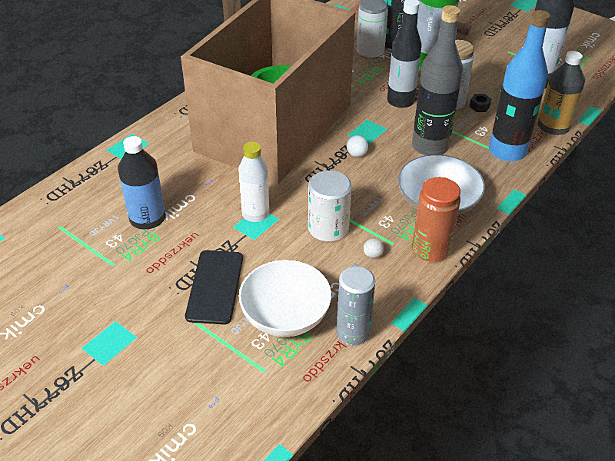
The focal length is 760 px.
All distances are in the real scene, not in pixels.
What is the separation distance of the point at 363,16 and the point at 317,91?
33.3 centimetres

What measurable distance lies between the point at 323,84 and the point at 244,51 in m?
0.19

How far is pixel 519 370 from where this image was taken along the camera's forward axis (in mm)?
1907

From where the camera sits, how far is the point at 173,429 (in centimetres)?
109.0

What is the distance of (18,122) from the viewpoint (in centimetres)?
261.1

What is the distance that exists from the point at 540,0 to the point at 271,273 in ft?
2.73

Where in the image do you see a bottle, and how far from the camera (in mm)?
[405,58], 1553 mm

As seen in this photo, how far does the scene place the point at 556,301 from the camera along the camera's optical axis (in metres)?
2.06

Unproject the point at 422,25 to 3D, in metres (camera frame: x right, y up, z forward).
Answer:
(0.253, 0.451, 1.679)

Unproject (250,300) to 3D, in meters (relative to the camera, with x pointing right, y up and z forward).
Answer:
(-0.091, -0.114, 1.232)

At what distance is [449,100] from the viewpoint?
143.2 cm

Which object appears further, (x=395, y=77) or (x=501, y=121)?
(x=395, y=77)

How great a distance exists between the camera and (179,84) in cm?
277.5

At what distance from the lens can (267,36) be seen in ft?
5.27

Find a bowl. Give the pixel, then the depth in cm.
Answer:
[284,297], 125.8 cm

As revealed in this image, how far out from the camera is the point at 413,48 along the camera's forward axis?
1539mm

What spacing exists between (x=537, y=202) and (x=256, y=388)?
1472mm

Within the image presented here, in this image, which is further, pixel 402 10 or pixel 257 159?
pixel 402 10

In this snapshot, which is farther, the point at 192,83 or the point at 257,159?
the point at 192,83
